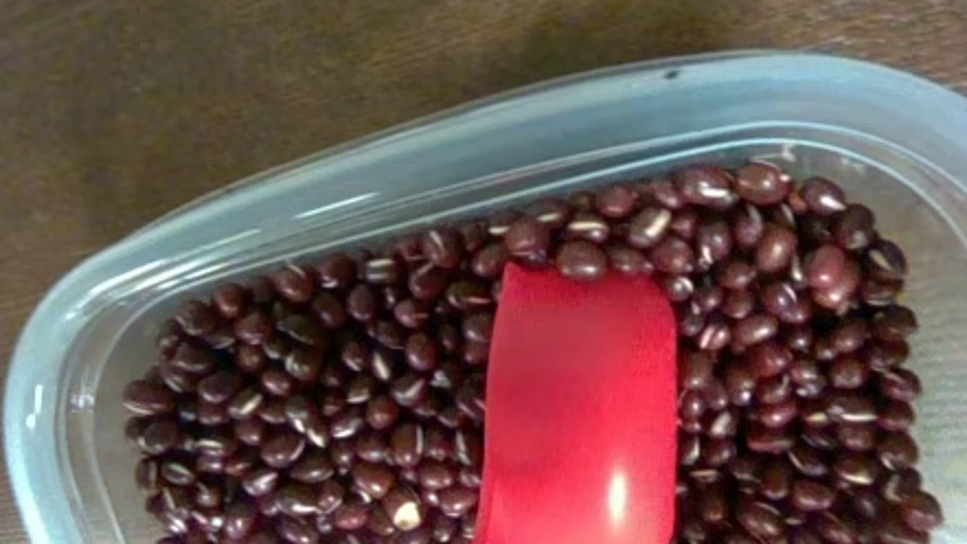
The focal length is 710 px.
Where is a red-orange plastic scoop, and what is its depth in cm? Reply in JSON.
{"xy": [582, 369], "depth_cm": 11.9}
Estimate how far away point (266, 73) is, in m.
0.170
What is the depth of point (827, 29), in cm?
14.1
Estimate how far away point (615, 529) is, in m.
0.118
